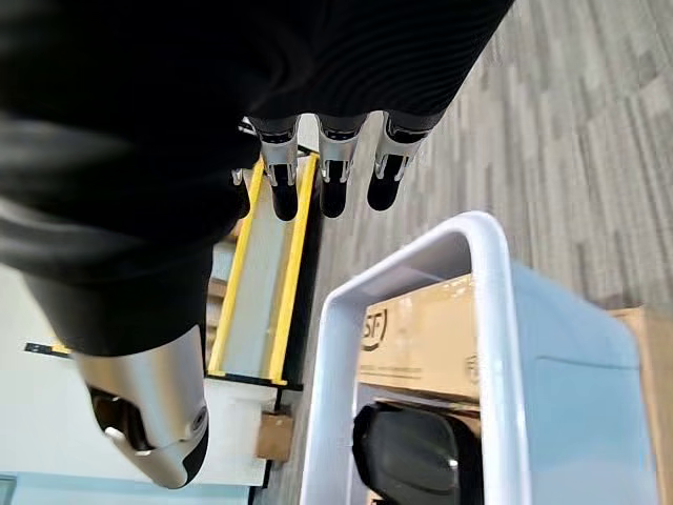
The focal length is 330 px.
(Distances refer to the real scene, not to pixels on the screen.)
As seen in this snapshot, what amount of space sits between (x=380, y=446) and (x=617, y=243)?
55.4 centimetres

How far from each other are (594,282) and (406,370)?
45.9 cm

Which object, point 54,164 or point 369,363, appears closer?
point 54,164

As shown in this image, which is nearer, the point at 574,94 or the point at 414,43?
the point at 414,43

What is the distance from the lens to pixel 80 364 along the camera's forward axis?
6.7 cm

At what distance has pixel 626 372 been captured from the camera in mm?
367

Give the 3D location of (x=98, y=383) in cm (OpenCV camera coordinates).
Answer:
(-4.6, 2.4, 6.9)

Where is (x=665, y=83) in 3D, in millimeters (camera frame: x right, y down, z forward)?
(610, -330, 572)

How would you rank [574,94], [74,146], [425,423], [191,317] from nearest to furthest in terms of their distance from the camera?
[74,146], [191,317], [425,423], [574,94]

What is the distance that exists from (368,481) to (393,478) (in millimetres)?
58

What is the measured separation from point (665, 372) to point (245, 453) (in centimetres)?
179.4

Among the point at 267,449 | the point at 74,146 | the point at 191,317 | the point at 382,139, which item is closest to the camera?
the point at 74,146

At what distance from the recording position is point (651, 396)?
37.7 centimetres

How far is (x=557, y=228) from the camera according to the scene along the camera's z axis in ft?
2.311

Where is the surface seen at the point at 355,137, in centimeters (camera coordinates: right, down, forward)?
(1.4, -5.4, 13.5)

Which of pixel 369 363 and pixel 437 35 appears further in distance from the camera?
pixel 369 363

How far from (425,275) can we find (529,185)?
1.823 ft

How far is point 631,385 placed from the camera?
36.6cm

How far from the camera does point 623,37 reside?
655 mm

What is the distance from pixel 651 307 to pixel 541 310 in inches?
15.08

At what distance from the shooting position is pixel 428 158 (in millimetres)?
1179

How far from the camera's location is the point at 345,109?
0.078 metres

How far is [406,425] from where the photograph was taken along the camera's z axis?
0.413 metres
